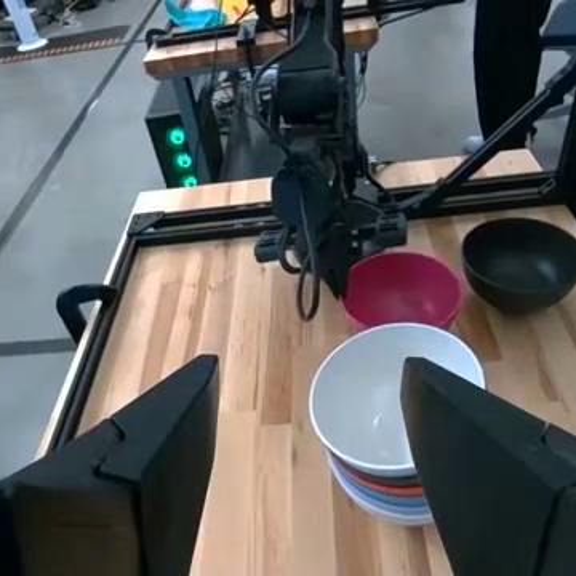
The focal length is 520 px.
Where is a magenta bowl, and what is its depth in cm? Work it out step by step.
Location: (400, 292)
Endpoints: (346, 287), (463, 289)
Size in pixels = sqrt((463 - 346)**2 + (289 - 287)**2) = 117 px
True size ~ 14.6 cm
Distance = focal length * true size / size in pixels = 520 * 14.6 / 117 = 64.9 cm
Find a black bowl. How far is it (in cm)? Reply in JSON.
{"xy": [525, 263], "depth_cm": 71.2}
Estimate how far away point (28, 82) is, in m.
4.516
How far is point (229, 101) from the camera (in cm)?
284.6
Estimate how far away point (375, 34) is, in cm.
166.5
